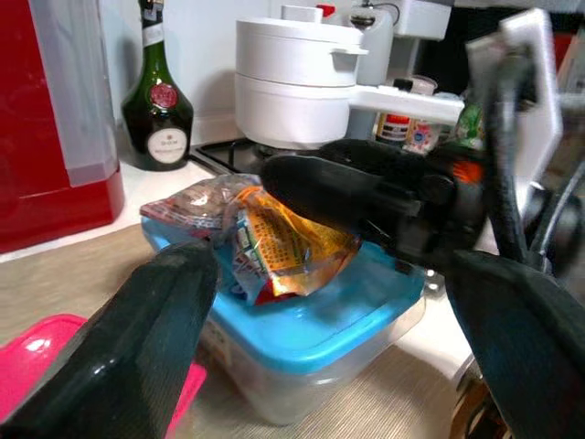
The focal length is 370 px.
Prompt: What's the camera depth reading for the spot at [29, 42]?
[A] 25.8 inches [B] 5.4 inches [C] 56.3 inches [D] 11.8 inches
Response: D

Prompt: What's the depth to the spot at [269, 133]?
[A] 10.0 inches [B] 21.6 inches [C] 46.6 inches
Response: B

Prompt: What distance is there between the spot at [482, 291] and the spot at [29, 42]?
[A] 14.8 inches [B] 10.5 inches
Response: A

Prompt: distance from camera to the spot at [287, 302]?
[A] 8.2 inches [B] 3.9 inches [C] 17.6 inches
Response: A

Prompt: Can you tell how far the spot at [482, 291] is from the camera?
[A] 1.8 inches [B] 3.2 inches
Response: B

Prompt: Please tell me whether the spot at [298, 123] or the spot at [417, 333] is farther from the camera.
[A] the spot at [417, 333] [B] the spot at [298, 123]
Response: B

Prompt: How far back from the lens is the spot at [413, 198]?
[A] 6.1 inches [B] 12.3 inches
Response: A

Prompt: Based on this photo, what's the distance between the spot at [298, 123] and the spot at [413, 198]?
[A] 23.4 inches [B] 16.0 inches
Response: B

